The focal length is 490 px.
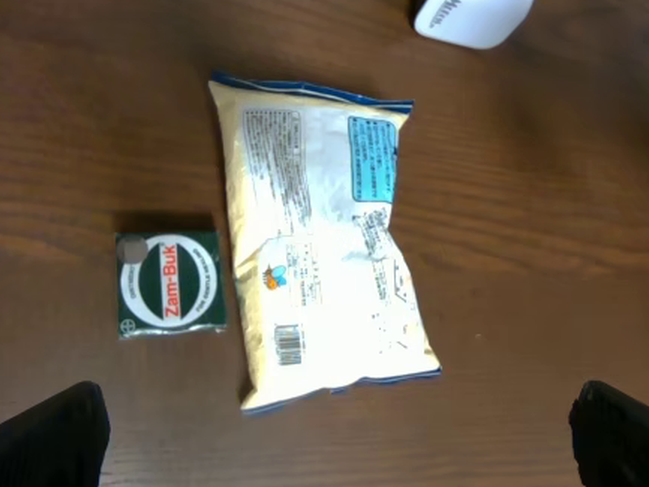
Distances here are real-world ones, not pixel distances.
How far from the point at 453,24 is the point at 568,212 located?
0.646ft

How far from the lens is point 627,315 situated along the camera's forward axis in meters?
0.443

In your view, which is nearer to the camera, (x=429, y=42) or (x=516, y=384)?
(x=516, y=384)

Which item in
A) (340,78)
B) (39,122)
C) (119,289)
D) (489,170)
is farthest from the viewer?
(489,170)

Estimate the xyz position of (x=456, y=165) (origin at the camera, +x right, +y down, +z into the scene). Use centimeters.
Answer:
(11.1, -6.6, 40.7)

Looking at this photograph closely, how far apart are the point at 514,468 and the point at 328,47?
36.5cm

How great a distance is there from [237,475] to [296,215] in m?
0.172

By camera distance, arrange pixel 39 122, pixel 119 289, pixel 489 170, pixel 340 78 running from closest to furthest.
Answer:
1. pixel 119 289
2. pixel 39 122
3. pixel 340 78
4. pixel 489 170

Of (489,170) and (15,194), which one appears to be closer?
(15,194)

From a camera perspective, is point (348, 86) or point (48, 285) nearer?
point (48, 285)

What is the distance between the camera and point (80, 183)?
31.2cm

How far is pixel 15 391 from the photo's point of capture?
283 mm

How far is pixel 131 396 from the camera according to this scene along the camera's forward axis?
0.991 feet

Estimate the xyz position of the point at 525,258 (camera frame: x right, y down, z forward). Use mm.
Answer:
(173, 13, 415)

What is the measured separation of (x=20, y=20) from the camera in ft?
1.035

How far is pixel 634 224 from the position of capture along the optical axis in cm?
46.5

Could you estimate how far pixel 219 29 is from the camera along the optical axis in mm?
358

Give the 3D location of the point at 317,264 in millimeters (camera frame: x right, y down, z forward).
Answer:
(-4, 13, 307)

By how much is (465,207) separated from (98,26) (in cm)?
30.5

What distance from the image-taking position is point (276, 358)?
0.988ft

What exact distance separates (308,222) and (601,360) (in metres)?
0.308

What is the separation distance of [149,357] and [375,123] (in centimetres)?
20.6

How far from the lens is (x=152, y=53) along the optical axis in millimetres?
339
